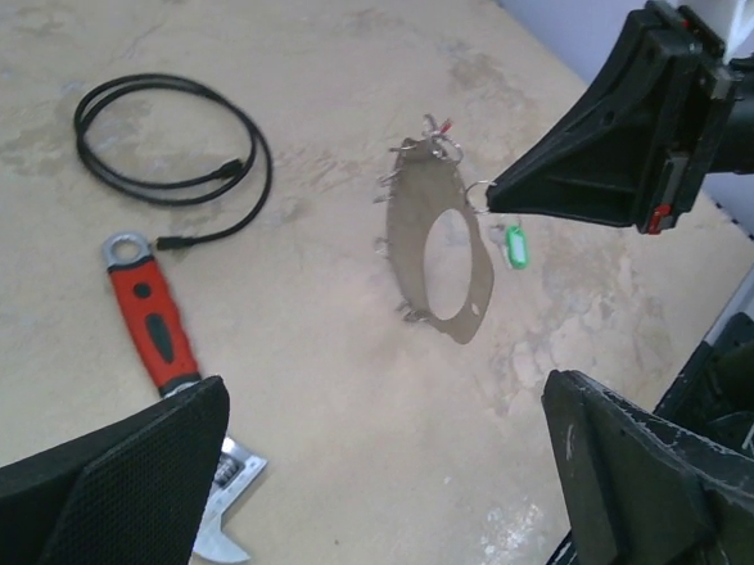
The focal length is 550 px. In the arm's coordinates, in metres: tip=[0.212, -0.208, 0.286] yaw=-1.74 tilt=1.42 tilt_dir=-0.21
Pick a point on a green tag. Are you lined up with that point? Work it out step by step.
Green tag: pixel (517, 236)
Going straight down, the gripper lands at: (288, 535)
Gap right in the picture ≈ 0.188 m
Gap up in the picture ≈ 0.287 m
Picture right, in the arm's axes = (cos(yaw), sin(yaw)) = (cos(-1.74), sin(-1.74)) = (-0.168, -0.986)
Picture up, in the arm's axes = (-sin(yaw), cos(yaw)) = (0.986, -0.168)
Move = gap right × picture right + gap up × picture up = 0.188 × (-0.168, -0.986) + 0.287 × (0.986, -0.168) = (0.251, -0.234) m
Target = tip + move = (0.212, -0.208) + (0.251, -0.234) = (0.463, -0.442) m
Distance to move = √(0.251² + (-0.234)²) = 0.343 m
Lined up (within 0.02 m)? 0.343 ≥ 0.02, so no
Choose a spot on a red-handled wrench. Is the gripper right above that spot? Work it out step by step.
Red-handled wrench: pixel (145, 301)
Going straight down, the gripper lands at: (288, 535)
Gap right in the picture ≈ -0.124 m
Gap up in the picture ≈ 0.146 m
Picture right, in the arm's axes = (cos(yaw), sin(yaw)) = (cos(-1.74), sin(-1.74)) = (-0.168, -0.986)
Picture up, in the arm's axes = (-sin(yaw), cos(yaw)) = (0.986, -0.168)
Move = gap right × picture right + gap up × picture up = -0.124 × (-0.168, -0.986) + 0.146 × (0.986, -0.168) = (0.165, 0.098) m
Target = tip + move = (0.212, -0.208) + (0.165, 0.098) = (0.377, -0.110) m
Distance to move = √(0.165² + 0.098²) = 0.192 m
Lined up (within 0.02 m)? 0.192 ≥ 0.02, so no
